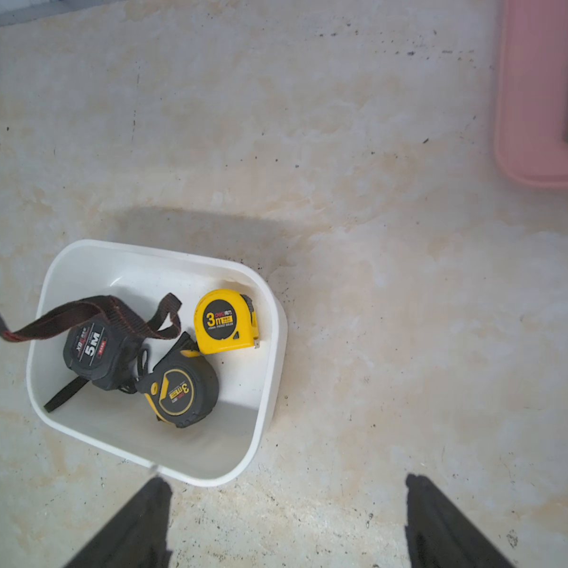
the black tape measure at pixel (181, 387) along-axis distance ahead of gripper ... 0.160 metres.
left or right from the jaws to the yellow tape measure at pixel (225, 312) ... Left.
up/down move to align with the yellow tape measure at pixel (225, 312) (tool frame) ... 0.047 metres down.
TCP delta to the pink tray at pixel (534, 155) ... 0.188 metres to the right, 0.072 metres up and 0.209 metres forward.
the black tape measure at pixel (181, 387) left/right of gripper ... Left.
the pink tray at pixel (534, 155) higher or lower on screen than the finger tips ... Higher.
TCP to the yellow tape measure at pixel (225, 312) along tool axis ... 0.186 metres.
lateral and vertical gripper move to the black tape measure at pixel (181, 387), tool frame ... 0.100 metres to the left and 0.104 metres down.
